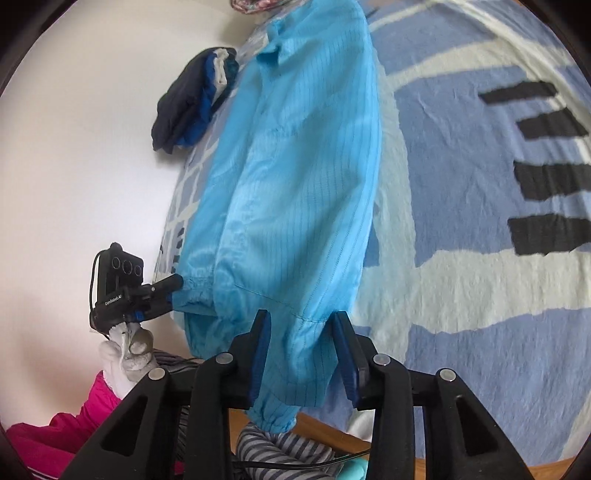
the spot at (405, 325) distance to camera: 0.103 metres
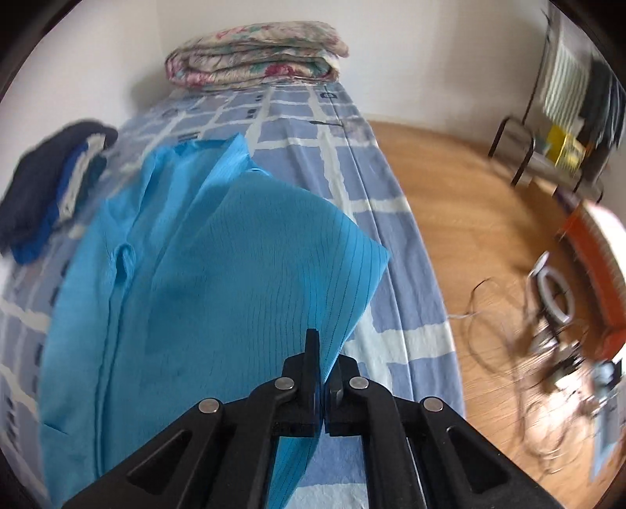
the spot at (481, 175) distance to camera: 1.007 metres
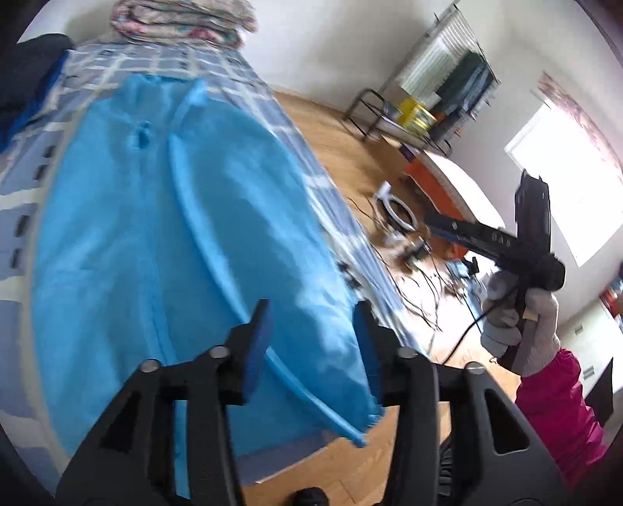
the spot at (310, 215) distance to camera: 0.388 metres
